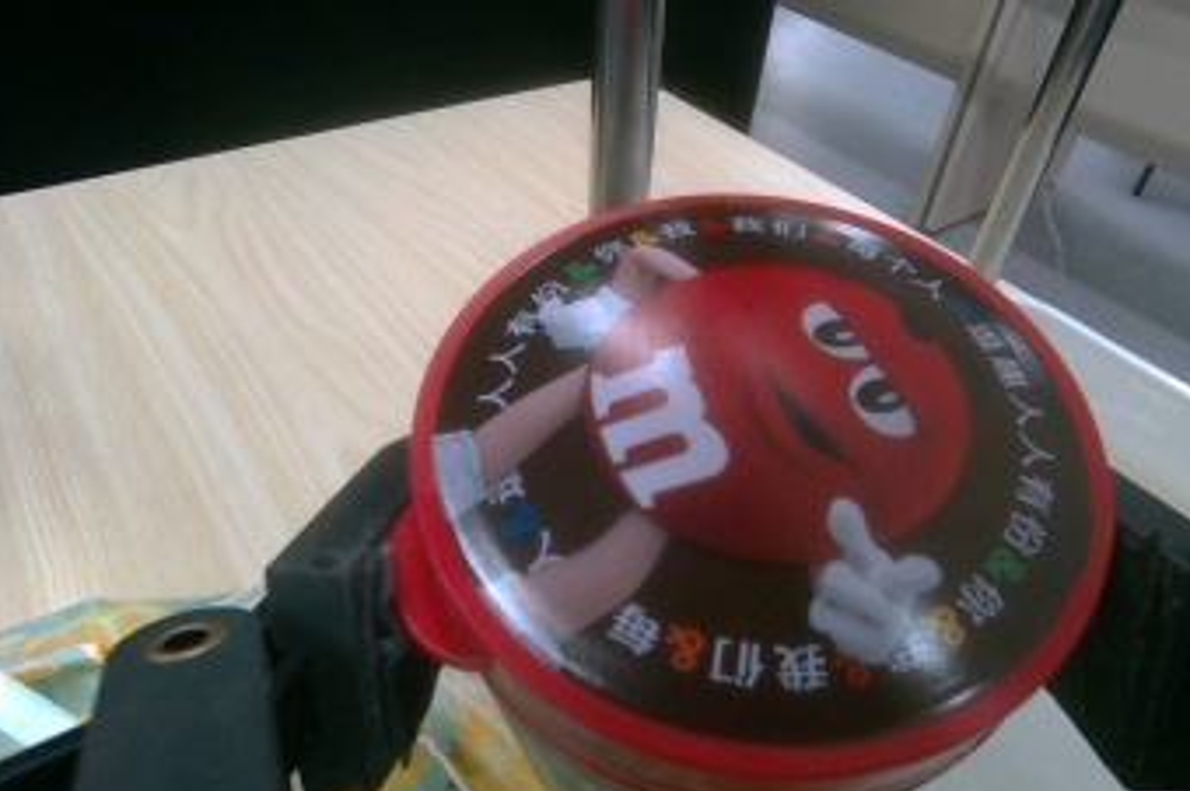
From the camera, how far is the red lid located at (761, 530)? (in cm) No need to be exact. Looks like 7 centimetres.
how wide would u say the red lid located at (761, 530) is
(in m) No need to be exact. My estimate is 0.07 metres.
